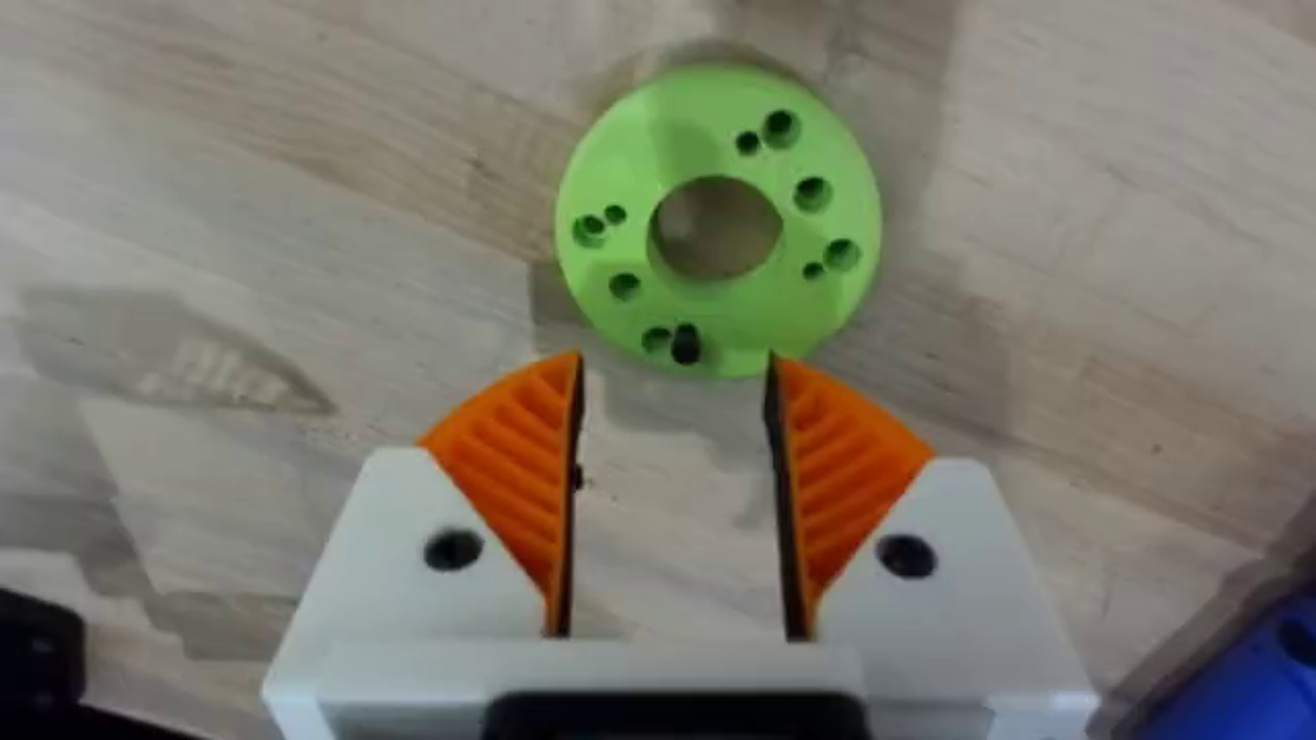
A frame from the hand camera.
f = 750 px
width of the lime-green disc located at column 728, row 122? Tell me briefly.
roughly 0.088 m
